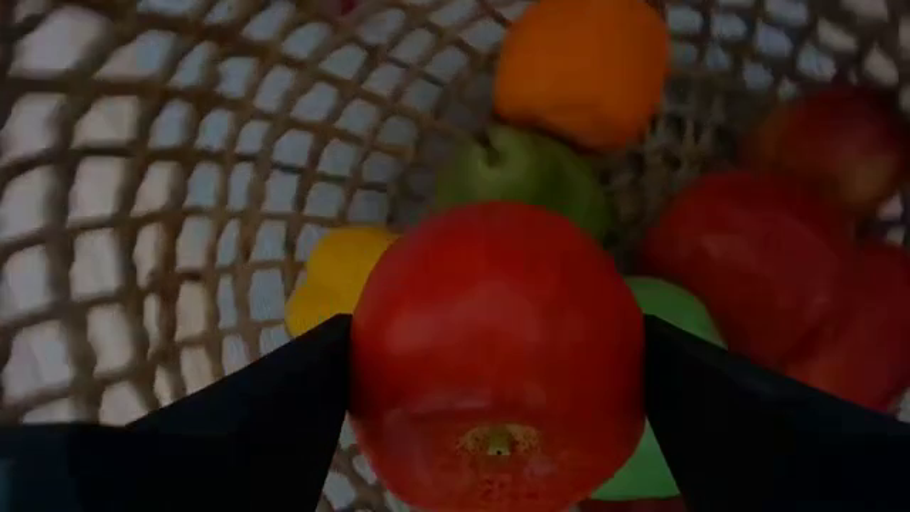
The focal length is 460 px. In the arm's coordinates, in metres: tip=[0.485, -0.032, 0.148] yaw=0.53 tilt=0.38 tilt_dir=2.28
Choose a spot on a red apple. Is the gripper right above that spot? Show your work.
Red apple: at (495, 354)
Where the gripper would land: (500, 341)
Offset right in the image ≈ -0.002 m
Offset up in the image ≈ -0.001 m
Image right, in the arm's axes = (cos(yaw), sin(yaw)) = (cos(0.53), sin(0.53)) = (0.863, 0.506)
Image up, in the arm's axes = (-sin(yaw), cos(yaw)) = (-0.506, 0.863)
Move = offset right × image right + offset up × image up = -0.002 × (0.863, 0.506) + (-0.001) × (-0.506, 0.863) = (-0.001, -0.002) m
New position = tip + move = (0.485, -0.032) + (-0.001, -0.002) = (0.484, -0.034) m
Length of the move = √((-0.001)² + (-0.002)²) = 0.002 m
Lined up (within 0.02 m)? 0.002 < 0.02, so yes
